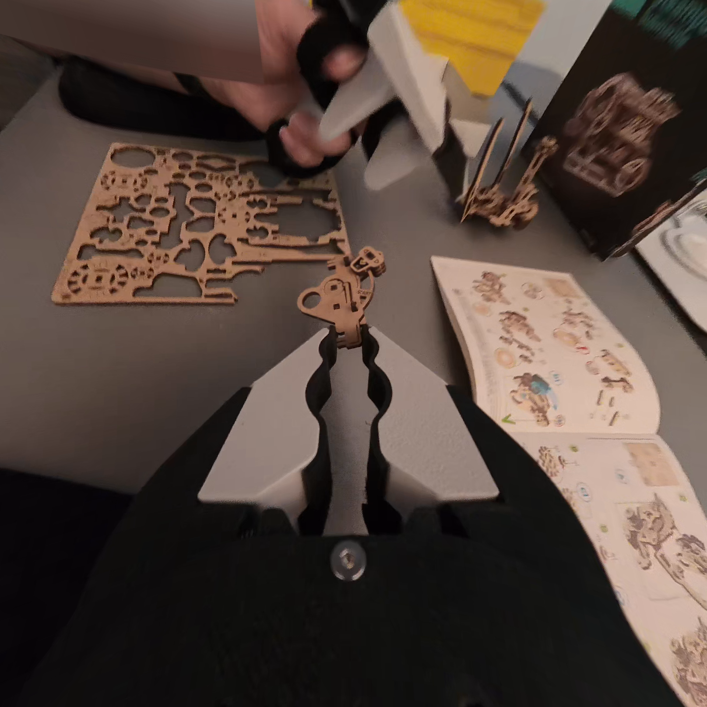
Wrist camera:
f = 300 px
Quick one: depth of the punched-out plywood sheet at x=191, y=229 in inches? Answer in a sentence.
From where the picture was taken, the punched-out plywood sheet at x=191, y=229 is about 8.6 in away.
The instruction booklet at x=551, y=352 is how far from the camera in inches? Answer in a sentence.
The camera sees the instruction booklet at x=551, y=352 at a depth of 8.2 in.
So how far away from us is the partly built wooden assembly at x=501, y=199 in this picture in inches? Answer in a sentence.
The partly built wooden assembly at x=501, y=199 has a depth from the camera of 11.2 in.
